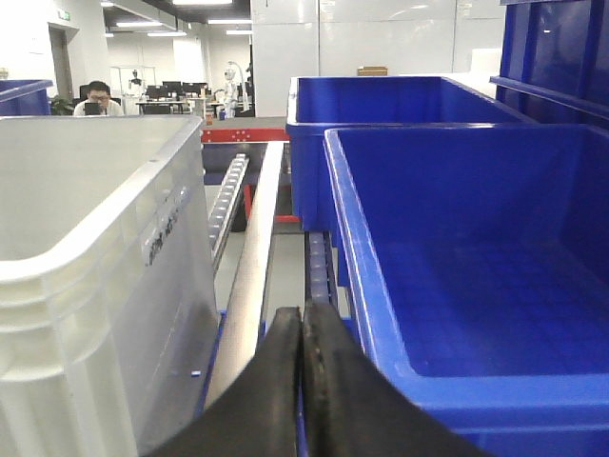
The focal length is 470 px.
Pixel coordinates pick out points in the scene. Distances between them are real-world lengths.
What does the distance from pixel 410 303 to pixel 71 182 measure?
0.384m

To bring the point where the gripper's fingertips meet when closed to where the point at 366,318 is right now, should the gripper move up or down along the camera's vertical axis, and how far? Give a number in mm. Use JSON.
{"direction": "down", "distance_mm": 24}

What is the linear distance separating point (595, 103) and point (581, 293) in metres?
0.256

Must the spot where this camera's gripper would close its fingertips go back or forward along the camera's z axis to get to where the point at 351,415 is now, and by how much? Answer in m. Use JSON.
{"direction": "back", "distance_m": 0.041}

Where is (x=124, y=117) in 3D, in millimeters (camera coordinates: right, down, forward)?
(-168, -89, 444)

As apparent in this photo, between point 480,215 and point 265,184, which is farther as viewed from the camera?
point 265,184

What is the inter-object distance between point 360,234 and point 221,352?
17.8cm

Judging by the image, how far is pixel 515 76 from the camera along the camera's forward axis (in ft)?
2.810

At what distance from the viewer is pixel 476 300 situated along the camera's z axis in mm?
554

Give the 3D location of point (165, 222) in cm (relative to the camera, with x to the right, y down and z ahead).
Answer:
(-9.3, 0.6, 31.7)

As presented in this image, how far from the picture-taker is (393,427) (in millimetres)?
73

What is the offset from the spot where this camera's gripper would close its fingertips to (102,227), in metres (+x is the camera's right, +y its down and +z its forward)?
(-0.093, -0.024, 0.099)

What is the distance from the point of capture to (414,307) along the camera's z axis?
542mm

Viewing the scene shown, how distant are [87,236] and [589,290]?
0.570 metres

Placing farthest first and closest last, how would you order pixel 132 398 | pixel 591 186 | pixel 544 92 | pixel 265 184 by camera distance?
1. pixel 265 184
2. pixel 544 92
3. pixel 591 186
4. pixel 132 398

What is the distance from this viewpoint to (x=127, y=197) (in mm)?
255

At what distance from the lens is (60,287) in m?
0.191

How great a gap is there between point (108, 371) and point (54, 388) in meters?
0.030

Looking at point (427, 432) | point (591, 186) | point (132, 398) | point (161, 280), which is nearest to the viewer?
point (427, 432)

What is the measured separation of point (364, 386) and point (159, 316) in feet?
0.818

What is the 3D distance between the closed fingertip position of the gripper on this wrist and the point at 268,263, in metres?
0.468

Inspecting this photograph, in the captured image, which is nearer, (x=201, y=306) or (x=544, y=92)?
(x=201, y=306)

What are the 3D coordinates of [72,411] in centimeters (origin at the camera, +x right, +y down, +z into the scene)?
(-10.2, 8.8, 21.1)

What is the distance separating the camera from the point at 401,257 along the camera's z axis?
659mm

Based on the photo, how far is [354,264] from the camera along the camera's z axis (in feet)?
0.978

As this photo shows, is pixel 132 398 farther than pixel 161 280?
No

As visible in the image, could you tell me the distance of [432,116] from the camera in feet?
3.461
